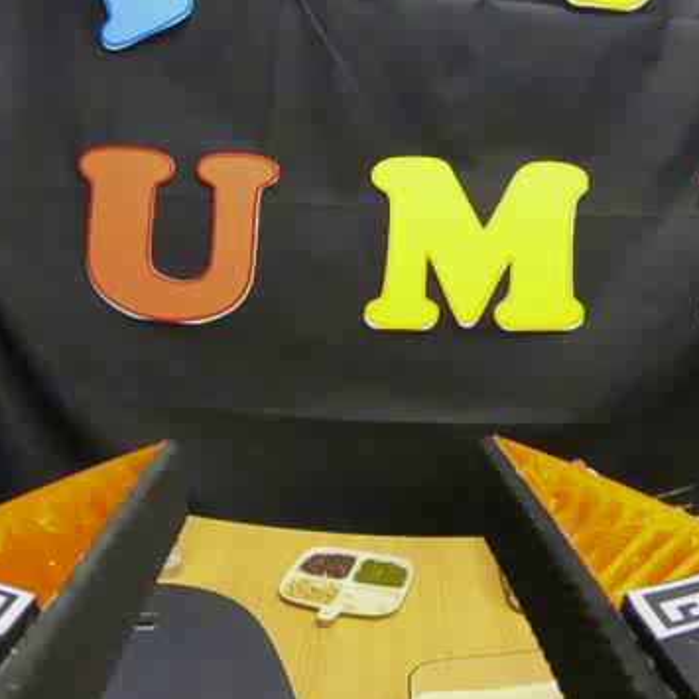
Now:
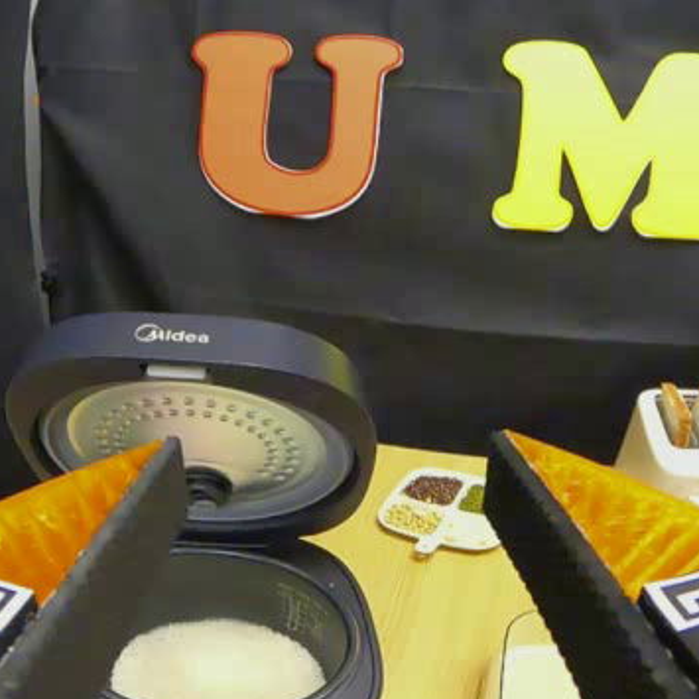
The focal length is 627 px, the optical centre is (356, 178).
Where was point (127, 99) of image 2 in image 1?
[16, 207]
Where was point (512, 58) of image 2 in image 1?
[380, 173]
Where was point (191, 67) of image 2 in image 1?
[79, 180]
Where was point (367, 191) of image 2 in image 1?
[246, 300]
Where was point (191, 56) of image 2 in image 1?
[78, 169]
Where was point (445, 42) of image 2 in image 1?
[318, 158]
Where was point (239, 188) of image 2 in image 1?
[125, 296]
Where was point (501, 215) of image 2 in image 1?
[372, 317]
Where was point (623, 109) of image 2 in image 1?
[483, 217]
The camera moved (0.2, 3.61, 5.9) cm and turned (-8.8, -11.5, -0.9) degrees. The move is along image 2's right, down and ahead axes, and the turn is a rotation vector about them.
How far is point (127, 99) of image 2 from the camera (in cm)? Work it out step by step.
Same point in image 1: (16, 207)
Lens distortion: too large to triangulate
Estimated depth ≈ 90.8 cm
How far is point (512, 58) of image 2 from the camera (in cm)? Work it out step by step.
Same point in image 1: (380, 173)
Lens distortion: too large to triangulate
Estimated depth ≈ 81.8 cm
